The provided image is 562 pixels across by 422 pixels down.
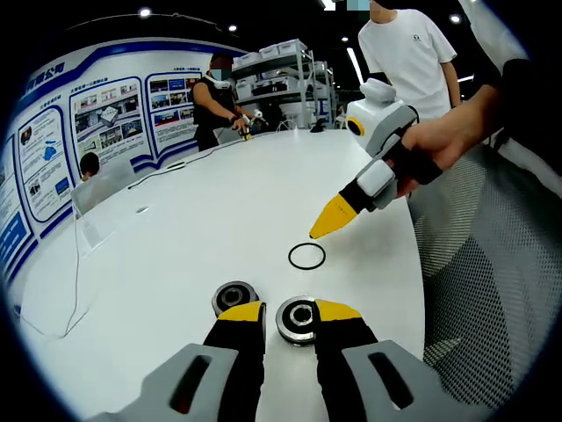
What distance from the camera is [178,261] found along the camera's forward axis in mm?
222

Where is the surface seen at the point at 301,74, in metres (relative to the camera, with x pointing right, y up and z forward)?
(0.198, 1.754, 1.806)

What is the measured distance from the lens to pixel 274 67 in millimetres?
2189

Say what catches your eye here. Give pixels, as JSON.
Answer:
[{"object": "rubber ring", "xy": [292, 256]}]

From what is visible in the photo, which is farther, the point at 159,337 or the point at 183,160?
the point at 183,160

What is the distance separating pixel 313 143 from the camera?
86.2 cm

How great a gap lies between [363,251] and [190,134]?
2804 millimetres

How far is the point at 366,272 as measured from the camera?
0.180 metres

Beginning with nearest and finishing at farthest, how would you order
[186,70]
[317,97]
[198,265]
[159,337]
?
[159,337]
[198,265]
[186,70]
[317,97]

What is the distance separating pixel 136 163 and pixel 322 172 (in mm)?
2234

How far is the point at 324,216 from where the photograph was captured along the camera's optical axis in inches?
7.06

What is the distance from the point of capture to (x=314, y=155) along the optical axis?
2.088 ft

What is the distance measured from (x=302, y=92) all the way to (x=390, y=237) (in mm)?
2325

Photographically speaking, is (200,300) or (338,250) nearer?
(200,300)

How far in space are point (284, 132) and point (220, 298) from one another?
1532mm

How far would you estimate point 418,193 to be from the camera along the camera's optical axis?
289 mm

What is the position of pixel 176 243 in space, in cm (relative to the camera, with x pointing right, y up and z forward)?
(-17.3, -4.4, 25.8)

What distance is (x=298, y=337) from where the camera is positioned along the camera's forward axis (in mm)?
114
